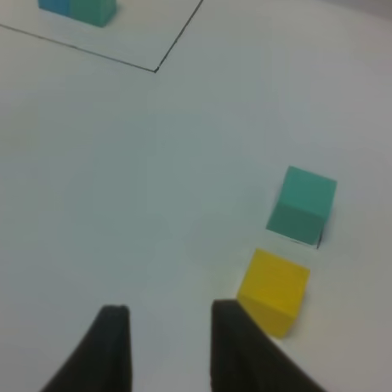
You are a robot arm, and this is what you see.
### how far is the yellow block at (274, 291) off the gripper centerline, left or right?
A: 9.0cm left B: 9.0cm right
B: 9.0cm right

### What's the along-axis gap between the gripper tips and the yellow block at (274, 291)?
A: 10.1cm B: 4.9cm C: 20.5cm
C: 20.5cm

